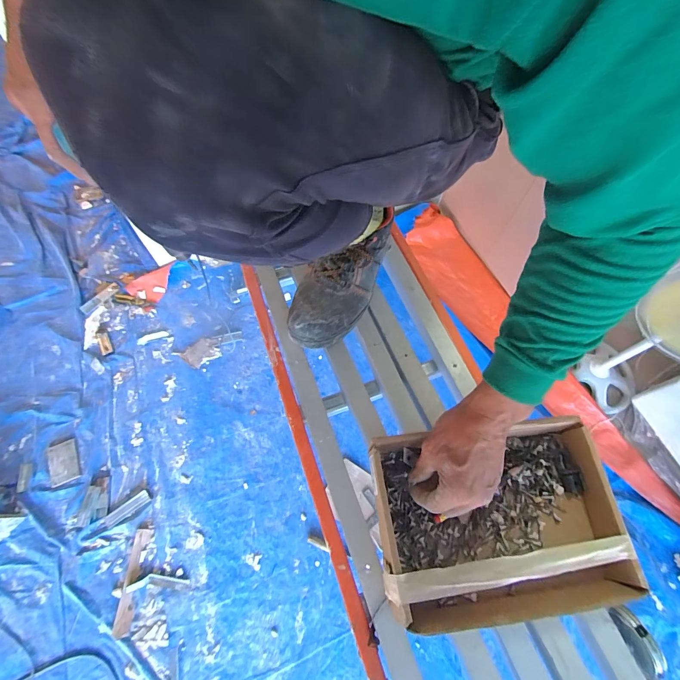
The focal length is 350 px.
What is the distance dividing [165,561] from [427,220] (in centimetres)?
214.0

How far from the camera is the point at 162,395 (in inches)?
65.74

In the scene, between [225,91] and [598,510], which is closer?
[225,91]

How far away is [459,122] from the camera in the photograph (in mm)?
337

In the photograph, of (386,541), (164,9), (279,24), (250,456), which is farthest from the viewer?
(250,456)

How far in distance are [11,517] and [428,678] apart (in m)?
1.762

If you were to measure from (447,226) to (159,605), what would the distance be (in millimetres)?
2318

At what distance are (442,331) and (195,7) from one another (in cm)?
50.4

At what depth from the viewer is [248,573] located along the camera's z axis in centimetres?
134.2

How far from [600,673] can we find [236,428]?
143.4 centimetres

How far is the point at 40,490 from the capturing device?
1453 mm

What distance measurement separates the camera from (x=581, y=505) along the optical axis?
0.451 m

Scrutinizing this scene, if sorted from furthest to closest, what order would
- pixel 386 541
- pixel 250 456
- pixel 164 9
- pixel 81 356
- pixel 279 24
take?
1. pixel 81 356
2. pixel 250 456
3. pixel 386 541
4. pixel 279 24
5. pixel 164 9

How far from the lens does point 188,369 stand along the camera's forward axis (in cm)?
171.6

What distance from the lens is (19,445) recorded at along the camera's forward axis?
1561 millimetres

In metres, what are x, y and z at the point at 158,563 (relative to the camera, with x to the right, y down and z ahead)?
(-0.709, 0.870, 1.348)

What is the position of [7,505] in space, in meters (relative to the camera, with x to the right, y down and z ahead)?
(-1.386, 0.687, 1.440)

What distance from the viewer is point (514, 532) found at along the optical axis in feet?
1.422

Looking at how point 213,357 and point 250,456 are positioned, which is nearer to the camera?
point 250,456

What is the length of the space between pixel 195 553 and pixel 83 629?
42.7 cm

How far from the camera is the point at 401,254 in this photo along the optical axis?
643mm

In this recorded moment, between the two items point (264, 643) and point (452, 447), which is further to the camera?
point (264, 643)

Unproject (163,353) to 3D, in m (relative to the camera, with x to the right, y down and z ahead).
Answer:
(-0.891, 0.071, 1.749)
